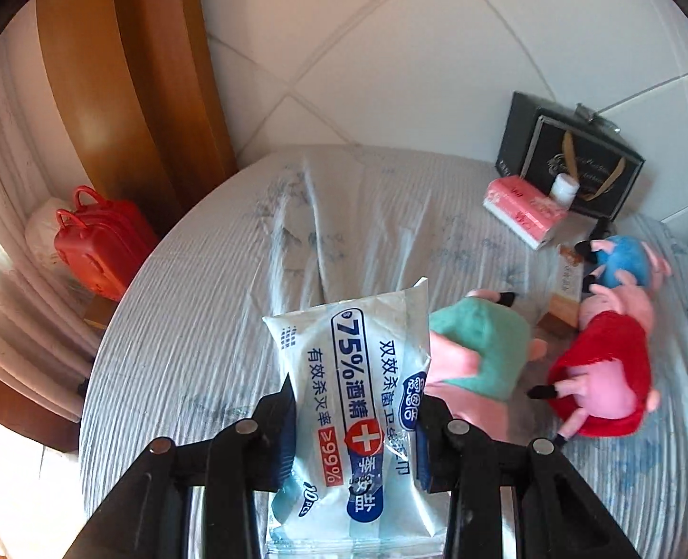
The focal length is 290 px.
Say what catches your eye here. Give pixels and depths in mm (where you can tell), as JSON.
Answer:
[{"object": "striped cloth", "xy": [198, 318], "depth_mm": 319}, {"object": "small white bottle", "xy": [564, 188], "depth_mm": 372}, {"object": "red bag", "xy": [99, 242]}, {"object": "black gift box", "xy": [574, 166], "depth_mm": 356}, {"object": "pink tissue pack", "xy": [524, 212], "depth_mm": 354}]

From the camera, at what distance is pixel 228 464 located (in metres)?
0.06

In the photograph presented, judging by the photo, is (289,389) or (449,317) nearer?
(289,389)

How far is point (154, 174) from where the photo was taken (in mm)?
500

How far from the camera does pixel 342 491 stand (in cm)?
7.8

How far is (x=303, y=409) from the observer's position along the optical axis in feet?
0.30

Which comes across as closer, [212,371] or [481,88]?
[212,371]

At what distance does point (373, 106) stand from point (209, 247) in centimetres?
39.9

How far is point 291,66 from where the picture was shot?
450mm

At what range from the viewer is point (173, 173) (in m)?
0.52

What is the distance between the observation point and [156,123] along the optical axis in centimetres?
43.1

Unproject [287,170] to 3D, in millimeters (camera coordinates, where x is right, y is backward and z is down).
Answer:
(-106, -513, -205)

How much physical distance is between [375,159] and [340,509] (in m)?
0.55

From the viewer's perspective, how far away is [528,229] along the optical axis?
0.36 m

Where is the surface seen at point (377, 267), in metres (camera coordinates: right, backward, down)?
(0.040, -0.353, -0.015)

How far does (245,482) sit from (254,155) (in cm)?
68.5

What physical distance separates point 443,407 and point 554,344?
0.938 ft

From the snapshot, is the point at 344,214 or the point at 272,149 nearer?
the point at 344,214
